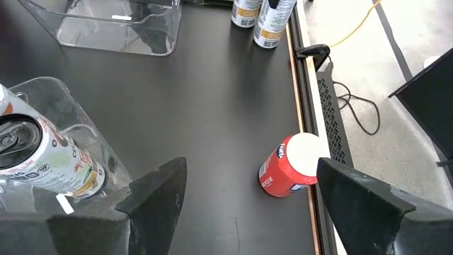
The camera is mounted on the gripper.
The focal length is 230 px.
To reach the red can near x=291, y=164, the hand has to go right.
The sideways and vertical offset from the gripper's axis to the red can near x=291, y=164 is 6.1 centimetres right and 7.6 centimetres down.
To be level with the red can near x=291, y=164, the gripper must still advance 13.7 centimetres.
